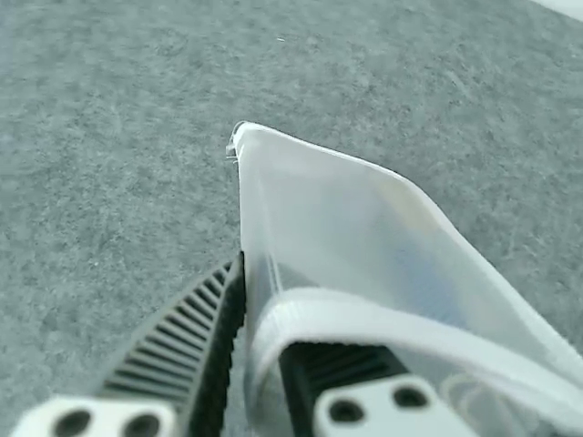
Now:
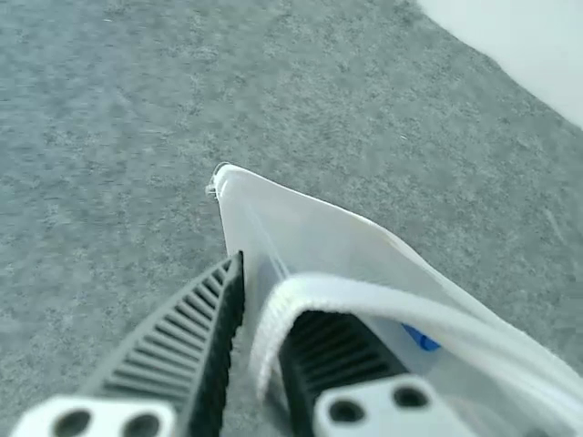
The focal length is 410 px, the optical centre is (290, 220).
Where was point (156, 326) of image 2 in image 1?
on the gripper
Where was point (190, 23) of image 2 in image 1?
out of view
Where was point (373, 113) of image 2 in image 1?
[246, 25]
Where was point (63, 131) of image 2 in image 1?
out of view
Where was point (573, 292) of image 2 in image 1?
[494, 147]
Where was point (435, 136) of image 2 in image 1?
[319, 30]
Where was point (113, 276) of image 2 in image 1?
[13, 280]
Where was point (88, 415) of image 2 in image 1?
on the gripper
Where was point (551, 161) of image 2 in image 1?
[446, 20]
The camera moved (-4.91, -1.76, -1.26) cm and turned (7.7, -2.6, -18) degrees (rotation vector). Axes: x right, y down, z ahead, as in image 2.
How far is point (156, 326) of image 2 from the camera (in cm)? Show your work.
Same point in image 1: it moves with the camera, so can't triangulate
Depth by eye ≈ 10.0 cm
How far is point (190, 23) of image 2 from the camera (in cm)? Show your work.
Same point in image 1: out of view, so can't triangulate
Depth by eye ≈ 35.2 cm
